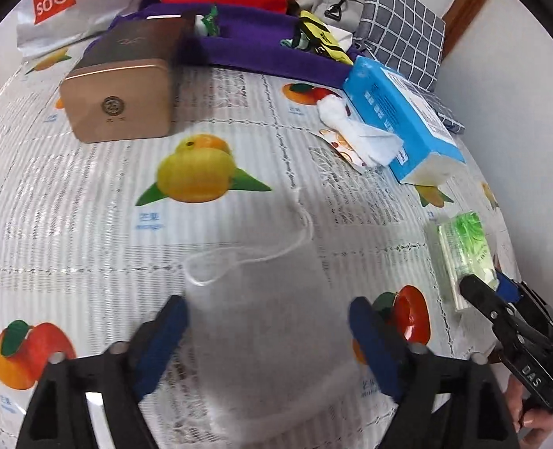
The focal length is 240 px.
Input: What's the camera's distance to the translucent white pouch at (x=268, y=354) in mm? No need to be exact.
Output: Somewhere near 114 mm.
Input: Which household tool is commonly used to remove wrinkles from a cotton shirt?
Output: A clothes iron
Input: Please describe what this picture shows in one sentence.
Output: A black gripper is positioned over a sheer white pouch on a table covered with a fruit-patterned cloth, with a brown box, a blue and white box and a purple container of assorted items farther back.
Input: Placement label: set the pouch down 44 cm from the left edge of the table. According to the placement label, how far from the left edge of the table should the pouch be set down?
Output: 44 cm
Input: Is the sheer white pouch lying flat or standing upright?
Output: Lying flat
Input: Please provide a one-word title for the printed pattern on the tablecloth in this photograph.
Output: Fruit
